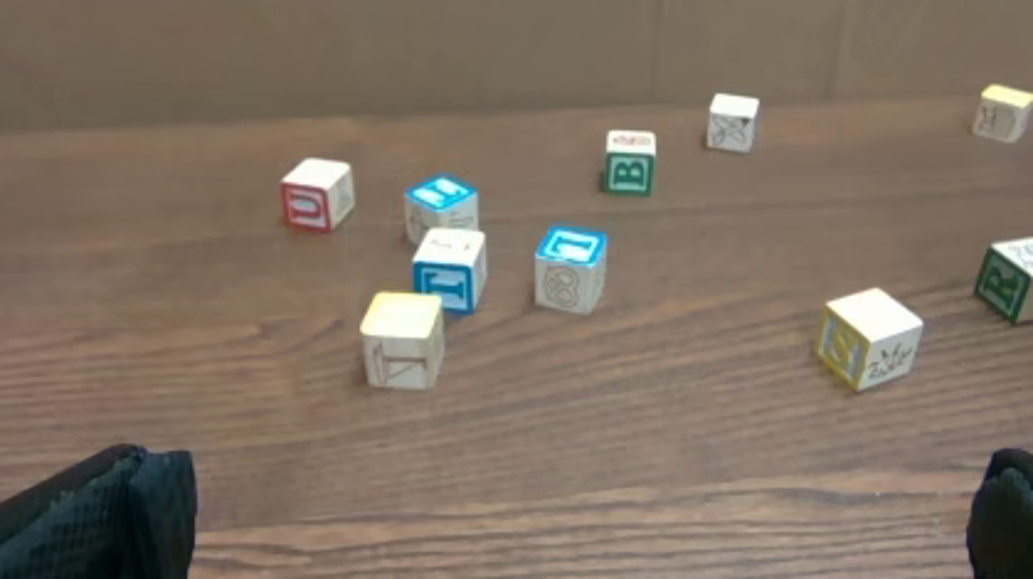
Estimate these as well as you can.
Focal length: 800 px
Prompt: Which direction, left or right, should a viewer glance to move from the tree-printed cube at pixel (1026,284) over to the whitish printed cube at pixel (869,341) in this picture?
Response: Left

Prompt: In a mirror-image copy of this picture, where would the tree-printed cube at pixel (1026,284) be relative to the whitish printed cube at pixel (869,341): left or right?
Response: Left

